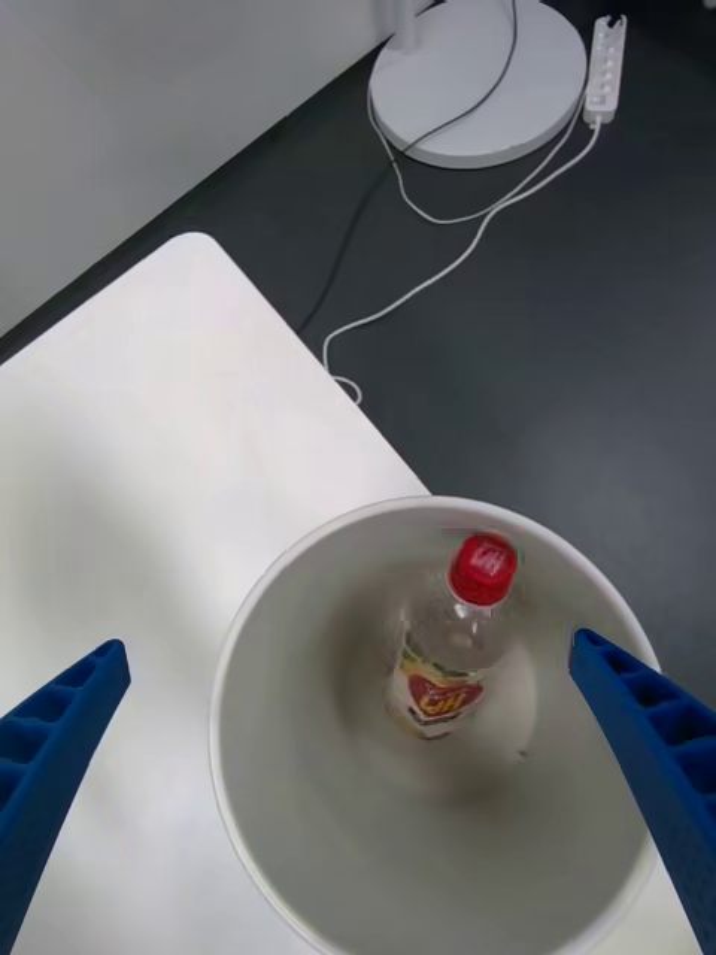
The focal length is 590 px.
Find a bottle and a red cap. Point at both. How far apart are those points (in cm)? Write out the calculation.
Bottle: pixel (454, 631), depth ≈ 34.5 cm
Red cap: pixel (481, 569), depth ≈ 30.7 cm
Offset in the image plane ≈ 4.3 cm
Depth offset = 34.5 - 30.7 = 3.8 cm
Distance = sqrt(offset in the image plane^2 + depth offset^2) = sqrt(4.3^2 + 3.8^2) = 5.7 cm
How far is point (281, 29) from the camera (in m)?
1.517
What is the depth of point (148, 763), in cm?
50.6
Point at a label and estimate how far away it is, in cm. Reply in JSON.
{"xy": [454, 697], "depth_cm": 36.2}
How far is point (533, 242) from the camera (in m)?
1.459
